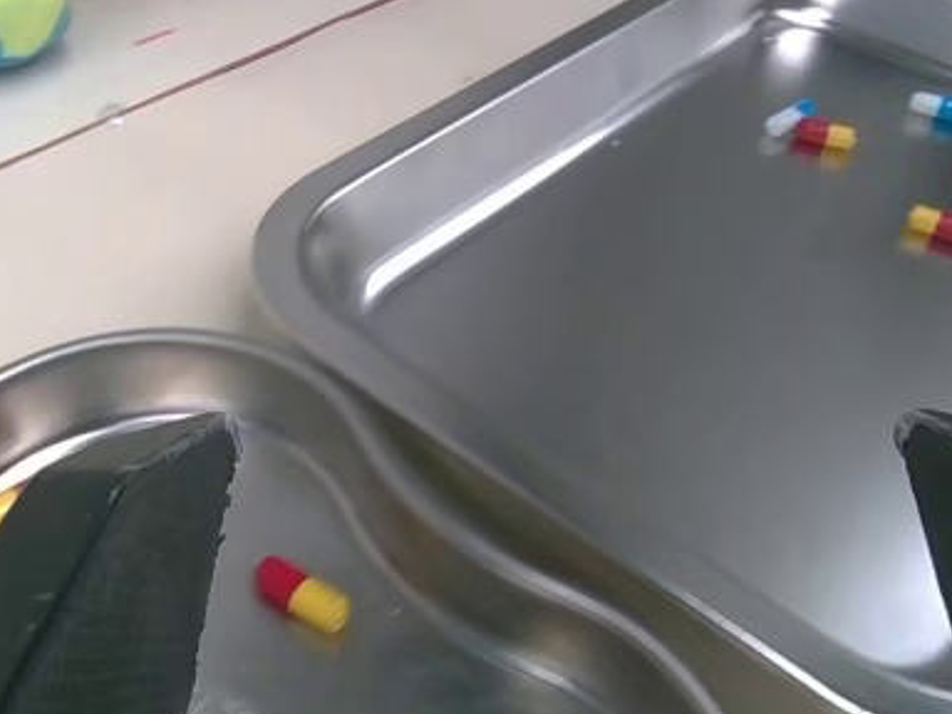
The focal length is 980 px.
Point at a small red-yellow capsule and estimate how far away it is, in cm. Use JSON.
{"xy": [288, 588], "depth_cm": 18.6}
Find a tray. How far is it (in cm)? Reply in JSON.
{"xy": [658, 328], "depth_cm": 25.3}
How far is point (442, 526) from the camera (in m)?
0.181
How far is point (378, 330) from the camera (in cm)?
24.0
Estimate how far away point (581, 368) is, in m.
0.240
